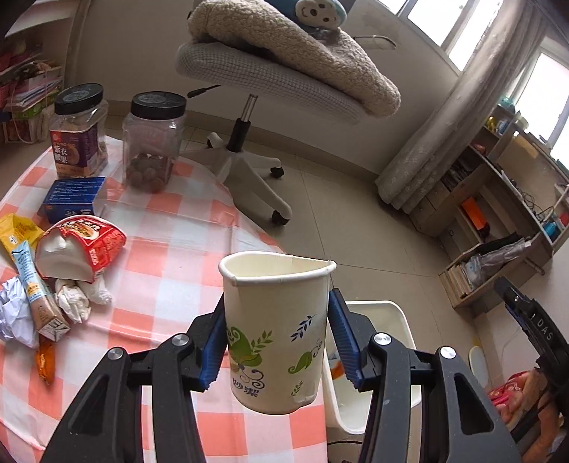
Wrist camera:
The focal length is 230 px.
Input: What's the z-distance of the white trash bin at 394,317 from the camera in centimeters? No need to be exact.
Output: 41 centimetres.
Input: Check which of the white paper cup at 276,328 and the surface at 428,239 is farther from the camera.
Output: The surface at 428,239.
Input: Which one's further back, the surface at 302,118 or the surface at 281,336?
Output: The surface at 302,118.
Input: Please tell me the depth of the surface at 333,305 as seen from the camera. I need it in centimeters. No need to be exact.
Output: 10 centimetres.
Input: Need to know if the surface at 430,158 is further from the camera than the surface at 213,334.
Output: Yes.
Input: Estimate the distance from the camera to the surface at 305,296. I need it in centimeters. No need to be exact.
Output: 9 centimetres.
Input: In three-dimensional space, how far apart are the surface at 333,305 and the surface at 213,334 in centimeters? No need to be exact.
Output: 6 centimetres.
